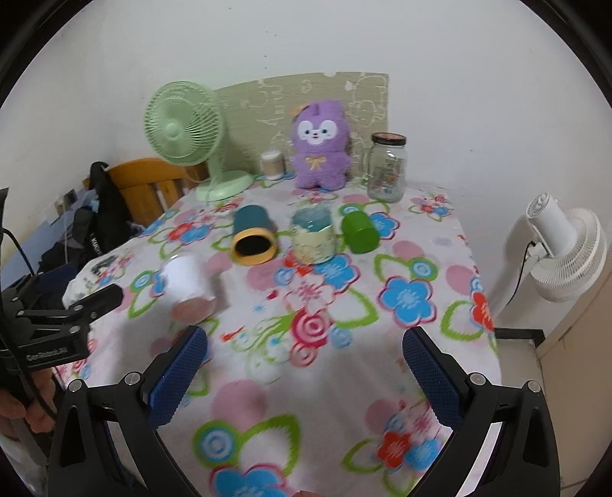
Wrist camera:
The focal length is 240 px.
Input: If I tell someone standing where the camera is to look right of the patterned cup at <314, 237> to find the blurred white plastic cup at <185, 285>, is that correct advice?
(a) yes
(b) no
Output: (b) no
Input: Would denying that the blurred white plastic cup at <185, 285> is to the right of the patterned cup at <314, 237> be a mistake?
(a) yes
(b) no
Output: (b) no
